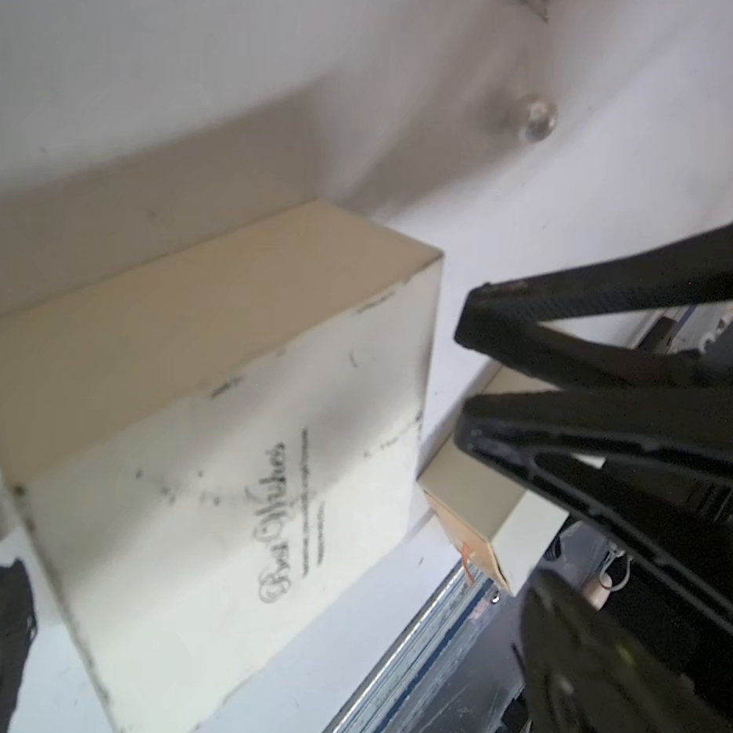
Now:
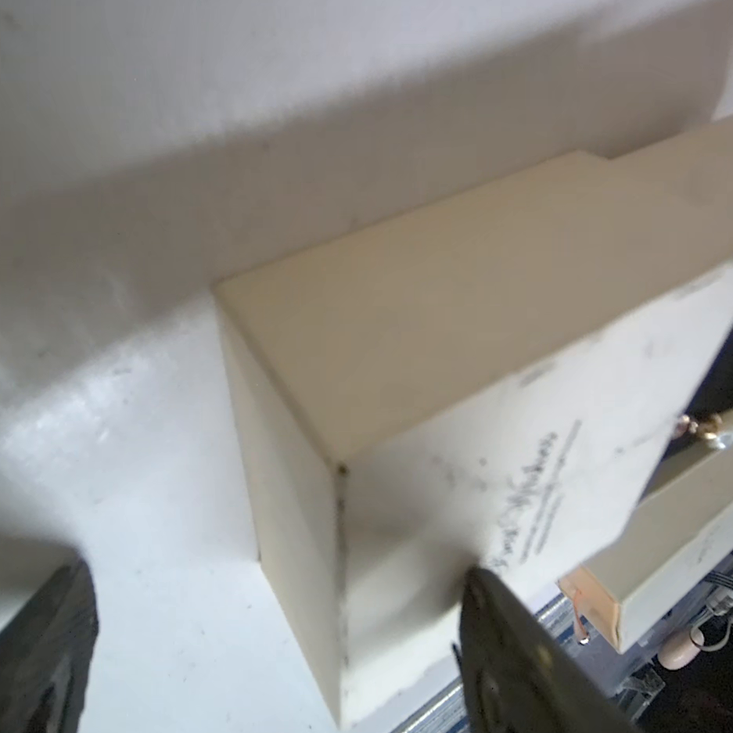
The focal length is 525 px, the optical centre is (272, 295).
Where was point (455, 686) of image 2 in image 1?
[382, 671]
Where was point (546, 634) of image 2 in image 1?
on the gripper
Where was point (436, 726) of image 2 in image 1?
[372, 717]
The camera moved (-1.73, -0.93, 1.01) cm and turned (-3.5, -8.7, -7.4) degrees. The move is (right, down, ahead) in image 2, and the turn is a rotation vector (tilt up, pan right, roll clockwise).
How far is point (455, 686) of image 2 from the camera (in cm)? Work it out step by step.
Same point in image 1: (382, 671)
Lens distortion: small, but non-square pixels can throw off triangulation
Depth ≈ 27.1 cm
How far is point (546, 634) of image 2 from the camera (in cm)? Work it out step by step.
Same point in image 1: it moves with the camera, so can't triangulate
Depth ≈ 7.5 cm
